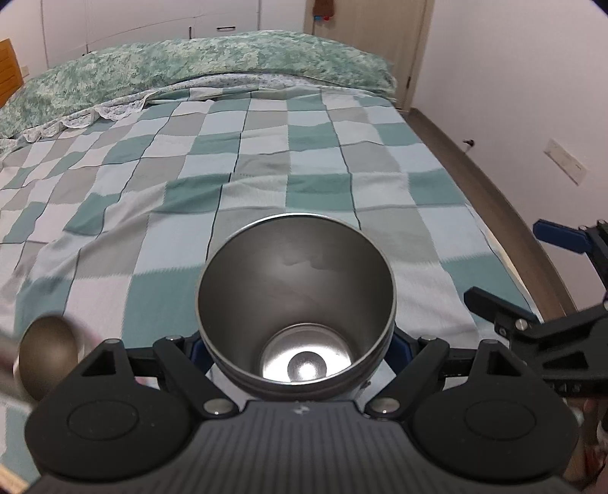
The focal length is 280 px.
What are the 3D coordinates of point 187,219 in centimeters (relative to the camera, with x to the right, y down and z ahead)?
(-16.4, -4.9, 38.2)

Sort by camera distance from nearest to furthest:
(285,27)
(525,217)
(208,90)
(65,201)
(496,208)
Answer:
(65,201) → (208,90) → (525,217) → (496,208) → (285,27)

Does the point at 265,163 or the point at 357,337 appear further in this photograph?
the point at 265,163

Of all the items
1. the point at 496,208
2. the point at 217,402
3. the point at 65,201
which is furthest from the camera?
the point at 496,208

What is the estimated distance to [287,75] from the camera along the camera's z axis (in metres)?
0.731

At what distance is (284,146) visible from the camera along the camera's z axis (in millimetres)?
528

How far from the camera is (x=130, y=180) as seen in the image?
0.437m

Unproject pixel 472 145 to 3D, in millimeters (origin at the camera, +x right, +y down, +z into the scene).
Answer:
(1074, -688, 1478)

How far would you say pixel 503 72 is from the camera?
1042 mm

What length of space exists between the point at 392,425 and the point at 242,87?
84.9cm

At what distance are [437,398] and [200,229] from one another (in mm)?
366

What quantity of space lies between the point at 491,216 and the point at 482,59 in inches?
38.88

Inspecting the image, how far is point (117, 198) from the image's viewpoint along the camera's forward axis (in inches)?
15.98

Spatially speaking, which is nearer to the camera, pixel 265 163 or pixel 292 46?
pixel 265 163

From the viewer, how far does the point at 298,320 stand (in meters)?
0.167

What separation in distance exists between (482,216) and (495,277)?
3.983 feet

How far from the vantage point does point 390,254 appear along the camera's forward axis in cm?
35.7

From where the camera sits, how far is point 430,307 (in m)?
0.305

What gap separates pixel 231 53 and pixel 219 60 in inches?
1.83

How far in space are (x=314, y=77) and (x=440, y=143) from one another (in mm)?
1413

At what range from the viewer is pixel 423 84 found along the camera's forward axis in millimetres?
1828

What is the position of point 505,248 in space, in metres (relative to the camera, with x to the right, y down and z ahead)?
(1.004, -0.026, 1.149)

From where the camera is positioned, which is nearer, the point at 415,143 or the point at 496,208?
the point at 415,143
